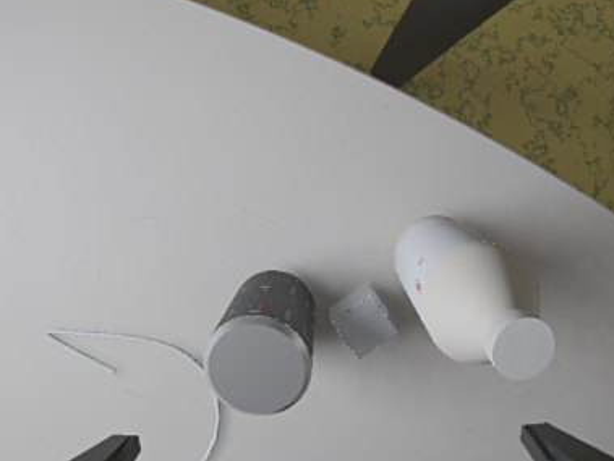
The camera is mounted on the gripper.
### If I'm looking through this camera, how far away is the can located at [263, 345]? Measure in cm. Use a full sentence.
The range from the camera to the can located at [263, 345] is 29.3 centimeters.

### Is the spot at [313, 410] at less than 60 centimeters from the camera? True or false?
True.

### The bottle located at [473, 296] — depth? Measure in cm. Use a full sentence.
The bottle located at [473, 296] sits 24.2 centimeters from the camera.

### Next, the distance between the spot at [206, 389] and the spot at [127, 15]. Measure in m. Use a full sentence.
As the crow flies, the spot at [206, 389] to the spot at [127, 15] is 0.321 meters.

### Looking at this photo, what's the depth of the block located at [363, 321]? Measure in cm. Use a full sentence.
The block located at [363, 321] has a depth from the camera of 37.7 centimeters.

